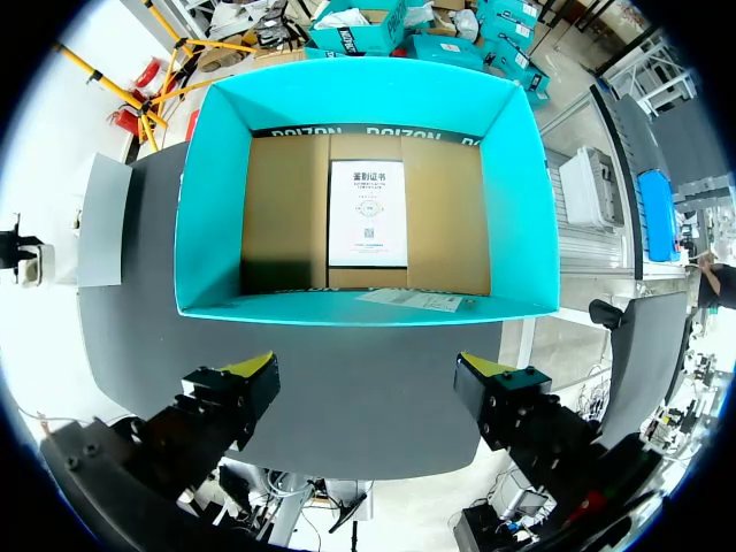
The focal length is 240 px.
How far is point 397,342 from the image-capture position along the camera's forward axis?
1.151 ft

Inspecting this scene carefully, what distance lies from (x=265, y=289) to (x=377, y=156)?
0.872ft

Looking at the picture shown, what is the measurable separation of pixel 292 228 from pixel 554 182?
143.8cm

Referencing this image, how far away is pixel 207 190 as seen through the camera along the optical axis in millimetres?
238

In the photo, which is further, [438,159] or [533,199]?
[438,159]

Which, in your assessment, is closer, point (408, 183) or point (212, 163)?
point (212, 163)

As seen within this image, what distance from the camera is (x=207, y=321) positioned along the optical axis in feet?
1.138

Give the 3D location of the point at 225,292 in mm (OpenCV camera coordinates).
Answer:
(-198, 26, 291)

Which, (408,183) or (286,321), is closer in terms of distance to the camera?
(286,321)

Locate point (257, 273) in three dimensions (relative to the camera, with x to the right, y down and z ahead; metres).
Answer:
(-0.171, -0.001, 0.342)

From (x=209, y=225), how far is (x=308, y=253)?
148 mm

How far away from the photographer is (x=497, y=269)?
1.073ft

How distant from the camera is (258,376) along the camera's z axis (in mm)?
86

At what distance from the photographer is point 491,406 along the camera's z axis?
0.242 ft

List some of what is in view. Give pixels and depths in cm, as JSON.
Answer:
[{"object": "printed white sheet", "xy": [368, 212], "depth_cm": 34.7}]

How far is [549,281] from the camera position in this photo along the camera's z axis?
21.6 centimetres

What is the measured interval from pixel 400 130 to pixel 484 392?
36.4 centimetres

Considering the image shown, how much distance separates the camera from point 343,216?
346 millimetres
